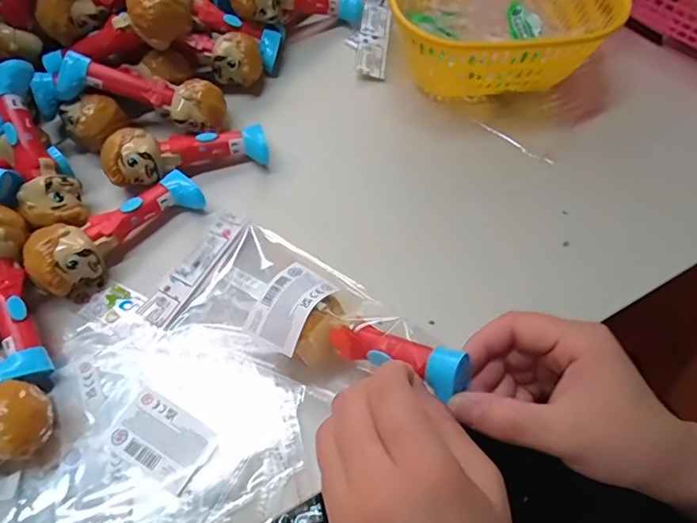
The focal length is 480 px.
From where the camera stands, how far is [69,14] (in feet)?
1.236

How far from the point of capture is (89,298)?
340mm

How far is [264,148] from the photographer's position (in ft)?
1.265

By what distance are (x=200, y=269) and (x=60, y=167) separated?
0.135 meters

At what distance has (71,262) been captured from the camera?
0.316 metres

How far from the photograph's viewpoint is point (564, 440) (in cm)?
23.3

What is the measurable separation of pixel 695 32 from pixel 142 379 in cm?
56.1

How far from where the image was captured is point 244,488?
0.279m

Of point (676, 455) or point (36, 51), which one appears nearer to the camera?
point (676, 455)

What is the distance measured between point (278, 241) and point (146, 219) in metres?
0.105

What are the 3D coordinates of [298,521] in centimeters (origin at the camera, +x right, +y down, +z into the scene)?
(-2.8, 14.8, 27.3)

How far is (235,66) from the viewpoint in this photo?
41.6cm

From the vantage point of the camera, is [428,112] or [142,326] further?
[428,112]

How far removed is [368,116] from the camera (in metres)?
0.440

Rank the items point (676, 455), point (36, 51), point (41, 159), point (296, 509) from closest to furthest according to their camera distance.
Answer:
1. point (676, 455)
2. point (296, 509)
3. point (41, 159)
4. point (36, 51)

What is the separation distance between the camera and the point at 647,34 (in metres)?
0.499

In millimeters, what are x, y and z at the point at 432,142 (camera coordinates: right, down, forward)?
(77, -110, 442)

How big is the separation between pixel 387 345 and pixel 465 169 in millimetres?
236

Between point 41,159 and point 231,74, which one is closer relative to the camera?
point 41,159

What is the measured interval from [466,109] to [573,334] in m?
0.256

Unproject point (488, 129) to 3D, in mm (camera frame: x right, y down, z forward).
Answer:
(125, -118, 425)

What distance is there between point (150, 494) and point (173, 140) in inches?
9.95

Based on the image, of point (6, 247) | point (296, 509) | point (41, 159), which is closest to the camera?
point (296, 509)
